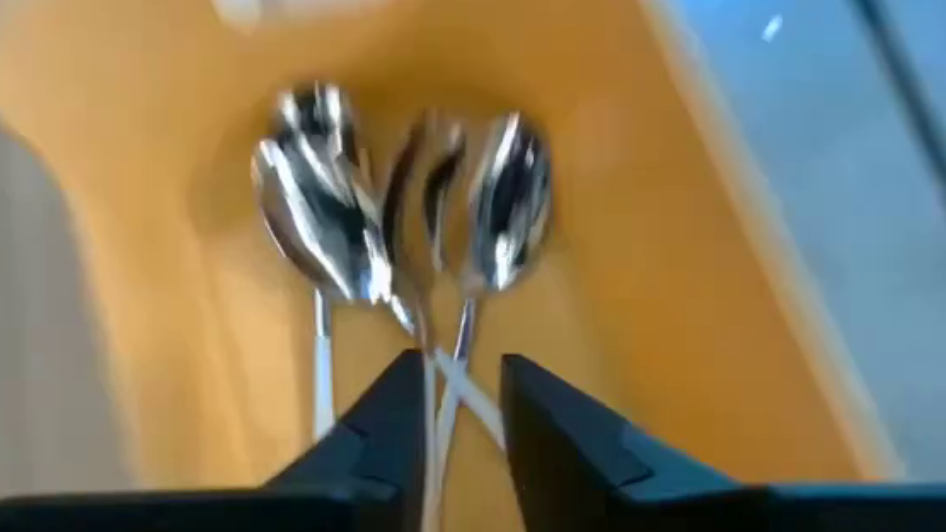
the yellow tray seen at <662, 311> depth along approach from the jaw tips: 4.3 cm.
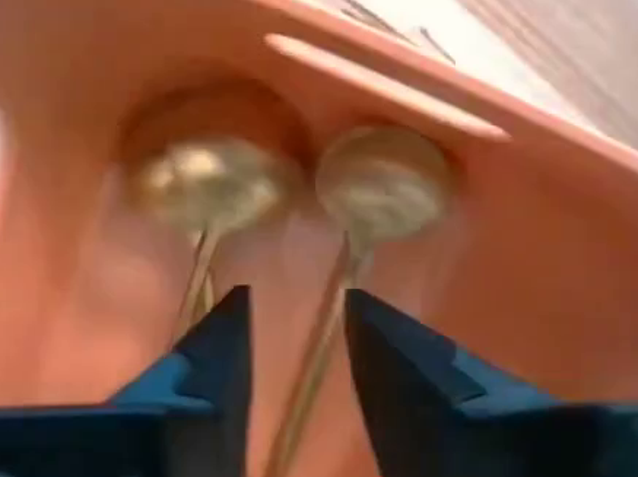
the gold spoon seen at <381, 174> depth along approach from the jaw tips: 3.1 cm.
